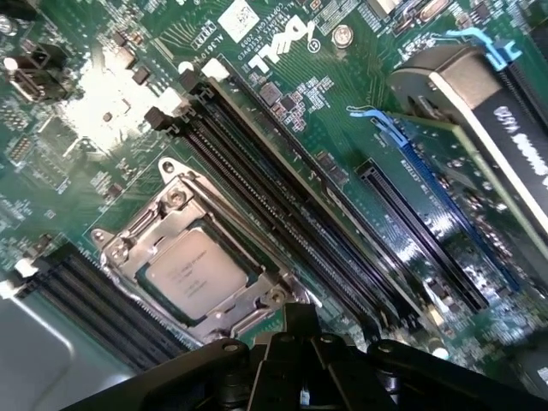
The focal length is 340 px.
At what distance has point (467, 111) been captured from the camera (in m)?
0.073

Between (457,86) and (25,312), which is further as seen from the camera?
(25,312)

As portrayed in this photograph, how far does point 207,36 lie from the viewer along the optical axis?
0.453 feet

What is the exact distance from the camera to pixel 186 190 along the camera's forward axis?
0.516 ft

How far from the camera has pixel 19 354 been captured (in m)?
0.174

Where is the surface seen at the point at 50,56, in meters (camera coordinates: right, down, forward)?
(-0.091, -0.063, 0.136)

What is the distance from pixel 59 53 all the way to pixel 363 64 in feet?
0.421

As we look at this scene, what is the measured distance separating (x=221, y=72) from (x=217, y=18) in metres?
0.029

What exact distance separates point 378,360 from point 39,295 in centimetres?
19.2

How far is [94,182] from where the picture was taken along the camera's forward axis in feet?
0.544

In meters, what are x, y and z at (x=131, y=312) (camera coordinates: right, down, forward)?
(-0.079, 0.057, 0.187)

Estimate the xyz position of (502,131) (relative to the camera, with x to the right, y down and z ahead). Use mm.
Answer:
(51, -17, 74)

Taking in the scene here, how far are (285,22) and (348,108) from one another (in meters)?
0.042

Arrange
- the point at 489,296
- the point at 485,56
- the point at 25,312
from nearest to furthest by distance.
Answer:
the point at 485,56 < the point at 489,296 < the point at 25,312

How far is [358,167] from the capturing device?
5.93 inches

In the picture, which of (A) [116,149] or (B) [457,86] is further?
(A) [116,149]

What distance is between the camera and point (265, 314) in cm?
17.6

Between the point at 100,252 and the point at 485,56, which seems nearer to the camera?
the point at 485,56

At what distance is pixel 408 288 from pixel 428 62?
0.374 ft

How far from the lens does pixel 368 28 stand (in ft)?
0.431

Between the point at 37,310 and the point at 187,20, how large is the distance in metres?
0.178

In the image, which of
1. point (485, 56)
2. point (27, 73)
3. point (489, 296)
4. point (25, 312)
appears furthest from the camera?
point (25, 312)

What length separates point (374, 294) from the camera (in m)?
0.170
